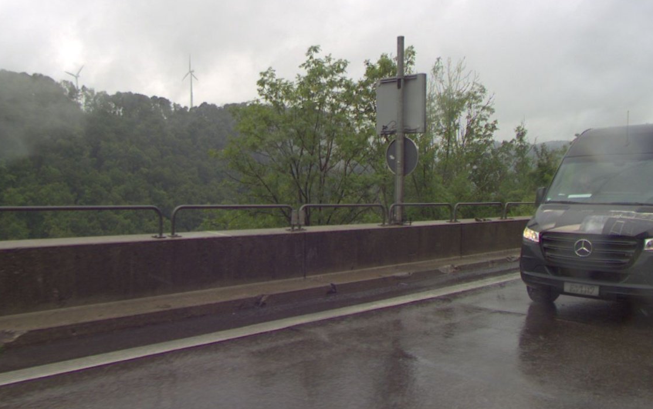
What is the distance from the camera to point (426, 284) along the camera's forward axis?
9.94 meters

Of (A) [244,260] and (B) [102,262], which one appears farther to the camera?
(A) [244,260]

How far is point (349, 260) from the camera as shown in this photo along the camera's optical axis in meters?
10.1

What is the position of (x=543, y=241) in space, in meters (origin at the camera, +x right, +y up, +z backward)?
(2.86, -0.47, -8.27)

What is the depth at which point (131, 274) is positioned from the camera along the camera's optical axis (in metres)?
6.86

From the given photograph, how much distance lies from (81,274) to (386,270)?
547 cm

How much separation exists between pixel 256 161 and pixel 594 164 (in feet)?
40.3

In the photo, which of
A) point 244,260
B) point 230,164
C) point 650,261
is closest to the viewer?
point 650,261

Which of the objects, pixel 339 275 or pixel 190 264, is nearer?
pixel 190 264

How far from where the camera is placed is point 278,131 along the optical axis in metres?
17.1

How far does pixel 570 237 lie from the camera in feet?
26.0

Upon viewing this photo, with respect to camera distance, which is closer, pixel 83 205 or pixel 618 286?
pixel 83 205

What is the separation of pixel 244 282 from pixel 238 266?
0.80 ft

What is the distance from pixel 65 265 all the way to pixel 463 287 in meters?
6.17

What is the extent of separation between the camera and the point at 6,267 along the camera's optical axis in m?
5.75

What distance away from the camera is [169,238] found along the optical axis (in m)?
7.30

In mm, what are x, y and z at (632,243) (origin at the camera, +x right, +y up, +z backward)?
(3603, -445, -7518)

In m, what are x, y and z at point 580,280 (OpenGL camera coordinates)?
(3.13, -0.91, -7.80)

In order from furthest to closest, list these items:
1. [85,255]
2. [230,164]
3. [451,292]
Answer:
[230,164]
[451,292]
[85,255]

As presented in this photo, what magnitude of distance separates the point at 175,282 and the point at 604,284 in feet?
17.4

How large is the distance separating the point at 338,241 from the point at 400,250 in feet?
6.08

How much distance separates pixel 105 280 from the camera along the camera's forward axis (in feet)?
21.7

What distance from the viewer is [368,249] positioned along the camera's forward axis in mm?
10511
